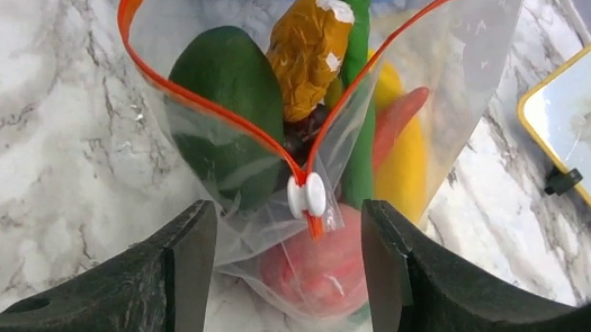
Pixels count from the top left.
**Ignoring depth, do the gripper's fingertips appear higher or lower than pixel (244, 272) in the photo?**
The gripper's fingertips are higher in the photo.

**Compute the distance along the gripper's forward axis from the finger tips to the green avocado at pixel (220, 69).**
Estimated 3.7 in.

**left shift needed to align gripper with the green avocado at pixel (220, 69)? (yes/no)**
yes

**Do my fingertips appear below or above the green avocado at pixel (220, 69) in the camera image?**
The fingertips appear below the green avocado at pixel (220, 69) in the camera image.

